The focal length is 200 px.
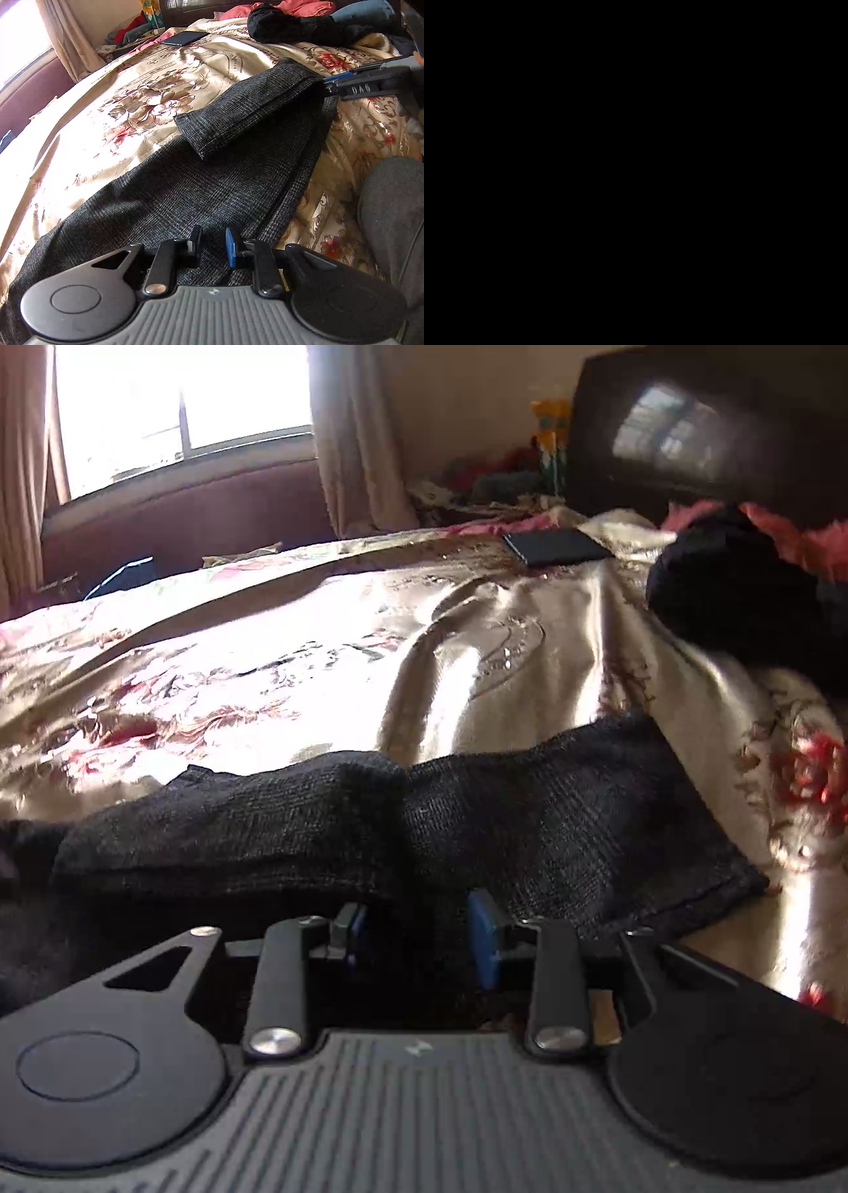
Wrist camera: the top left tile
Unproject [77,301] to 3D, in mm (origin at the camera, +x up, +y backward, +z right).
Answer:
(-38, -44, -44)

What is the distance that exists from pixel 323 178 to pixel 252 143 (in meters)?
0.10

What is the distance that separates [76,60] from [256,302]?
220.4cm

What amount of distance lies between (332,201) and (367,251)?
75 millimetres

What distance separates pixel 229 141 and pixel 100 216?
0.554 ft

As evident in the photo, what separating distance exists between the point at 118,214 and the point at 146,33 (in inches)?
69.41

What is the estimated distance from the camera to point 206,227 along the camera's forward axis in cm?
17.8

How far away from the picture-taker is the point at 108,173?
24.5cm

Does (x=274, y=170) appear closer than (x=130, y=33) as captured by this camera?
Yes

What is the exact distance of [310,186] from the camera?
0.20 metres

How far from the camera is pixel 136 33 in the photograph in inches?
48.91

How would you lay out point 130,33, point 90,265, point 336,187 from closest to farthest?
1. point 90,265
2. point 336,187
3. point 130,33

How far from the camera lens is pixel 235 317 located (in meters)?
0.05

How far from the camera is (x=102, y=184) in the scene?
0.23 meters

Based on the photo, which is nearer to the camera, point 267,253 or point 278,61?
point 267,253

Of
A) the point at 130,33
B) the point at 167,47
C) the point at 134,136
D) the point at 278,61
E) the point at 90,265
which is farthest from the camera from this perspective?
the point at 130,33

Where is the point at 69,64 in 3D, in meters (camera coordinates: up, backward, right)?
(1.130, -1.235, -1.368)

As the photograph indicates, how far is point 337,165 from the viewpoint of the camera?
0.742 feet

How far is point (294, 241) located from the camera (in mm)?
168

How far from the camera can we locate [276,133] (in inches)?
9.33

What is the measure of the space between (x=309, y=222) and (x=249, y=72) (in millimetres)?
326

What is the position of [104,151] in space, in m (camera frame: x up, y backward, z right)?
(0.052, -0.282, -0.176)

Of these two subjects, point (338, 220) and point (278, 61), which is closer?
point (338, 220)
